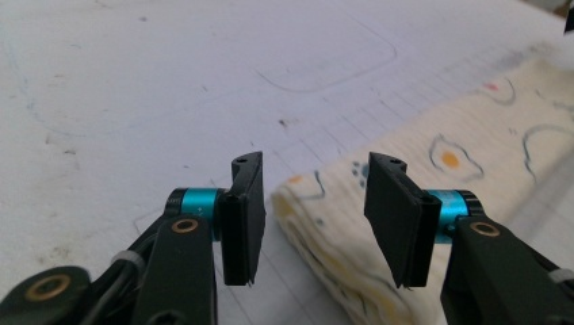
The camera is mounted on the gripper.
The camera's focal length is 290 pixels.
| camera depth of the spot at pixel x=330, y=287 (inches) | 5 |
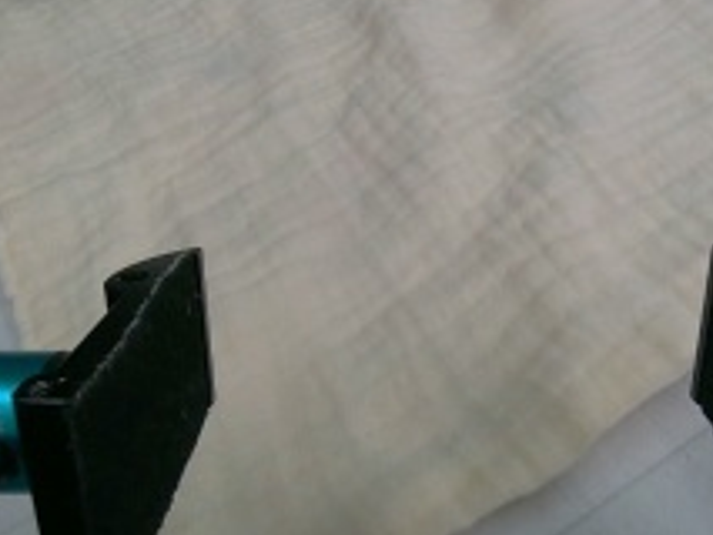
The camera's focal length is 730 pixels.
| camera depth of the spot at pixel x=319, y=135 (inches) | 8 |
